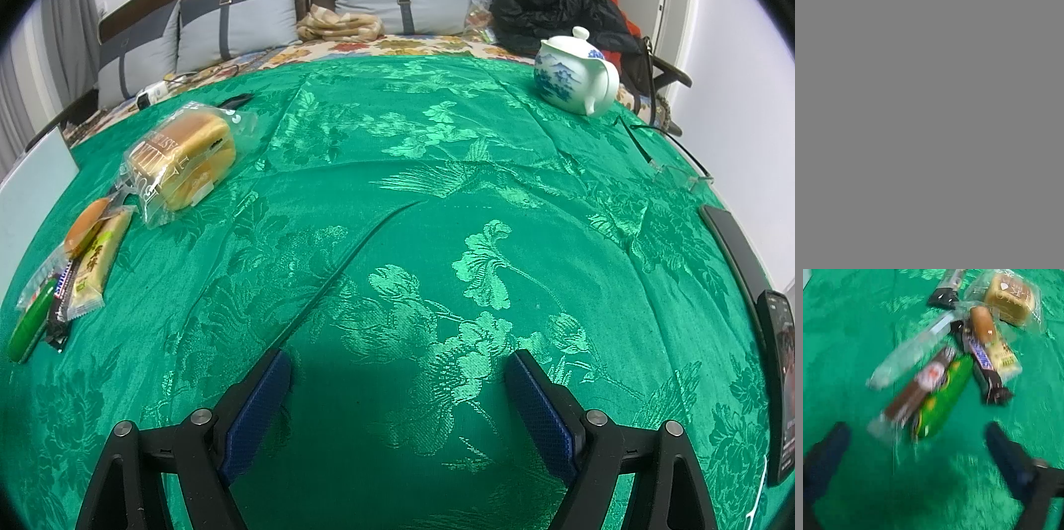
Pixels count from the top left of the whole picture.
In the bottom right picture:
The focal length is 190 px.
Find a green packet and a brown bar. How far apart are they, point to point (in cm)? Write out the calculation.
Green packet: at (941, 403), depth: about 15.2 cm
Brown bar: at (920, 388), depth: about 16.3 cm
Offset across the image: about 2.1 cm
Depth offset = 16.3 - 15.2 = 1.1 cm
Distance = sqrt(offset across the image^2 + depth offset^2) = sqrt(2.1^2 + 1.1^2) = 2.4 cm
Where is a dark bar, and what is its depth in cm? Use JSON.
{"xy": [949, 283], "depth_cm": 26.1}
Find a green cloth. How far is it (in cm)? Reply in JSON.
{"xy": [821, 345], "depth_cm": 20.4}
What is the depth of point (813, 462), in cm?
6.6
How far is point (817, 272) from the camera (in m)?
0.313
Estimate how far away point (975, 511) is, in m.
0.118
